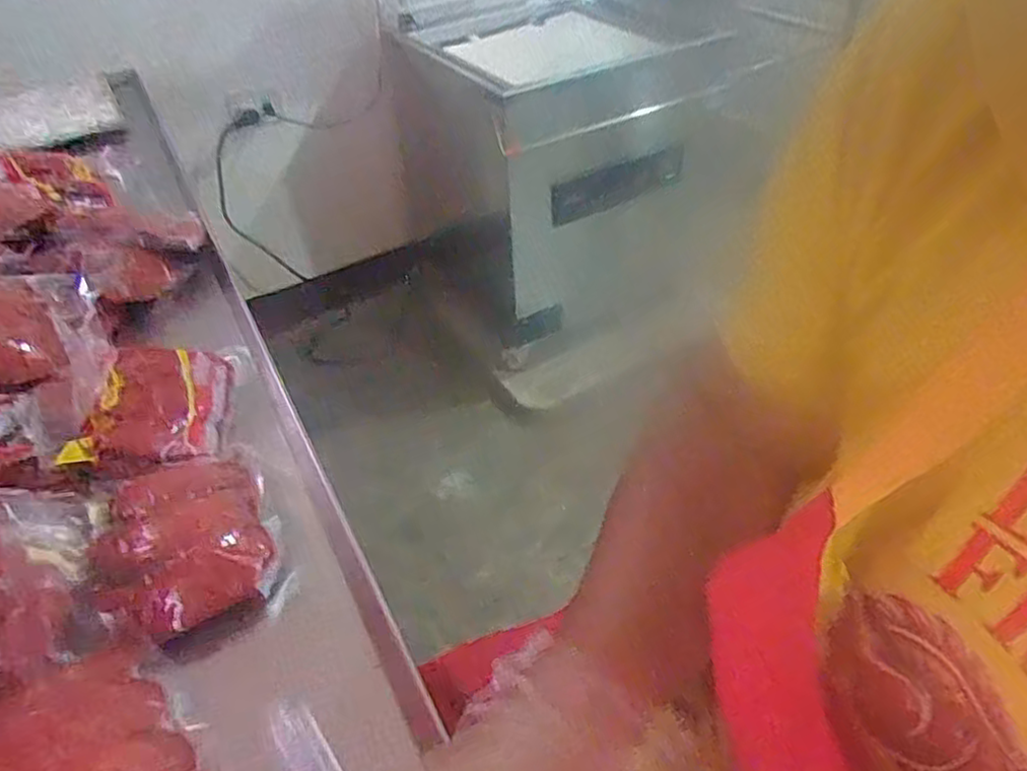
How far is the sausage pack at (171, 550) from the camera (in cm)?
43.1
